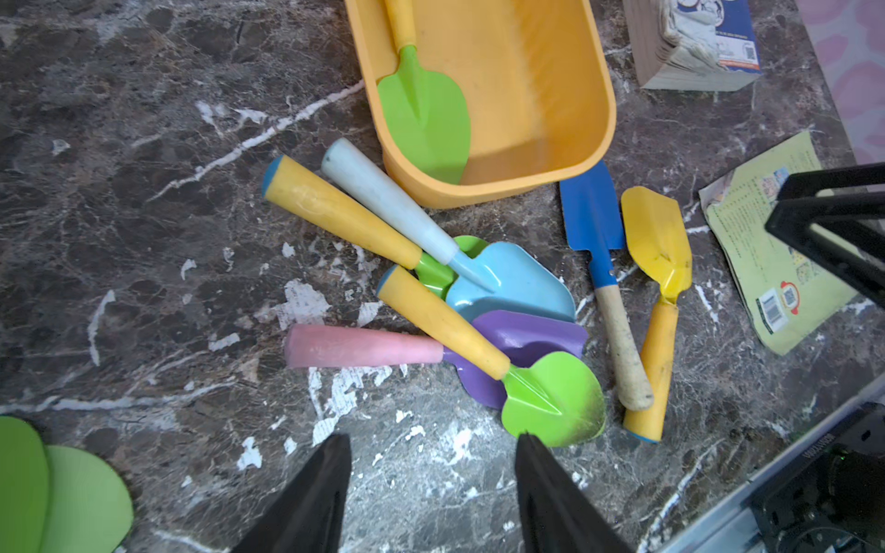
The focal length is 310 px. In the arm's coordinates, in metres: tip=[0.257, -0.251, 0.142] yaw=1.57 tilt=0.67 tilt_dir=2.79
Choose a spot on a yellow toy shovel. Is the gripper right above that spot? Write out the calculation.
Yellow toy shovel: at (659, 246)
Going straight down, the gripper lands at: (384, 379)
Gap right in the image ≈ 0.221 m
Gap up in the image ≈ 0.096 m
Image right, in the arm's axes = (cos(yaw), sin(yaw)) = (cos(1.57), sin(1.57)) = (0.001, 1.000)
Image up, in the arm's axes = (-sin(yaw), cos(yaw)) = (-1.000, 0.001)
Move = gap right × image right + gap up × image up = 0.221 × (0.001, 1.000) + 0.096 × (-1.000, 0.001) = (-0.096, 0.221) m
New position = tip + move = (0.257, -0.251) + (-0.096, 0.221) = (0.161, -0.030) m
Distance to move = √((-0.096)² + 0.221²) = 0.241 m
Lined up (within 0.02 m)? 0.241 ≥ 0.02, so no
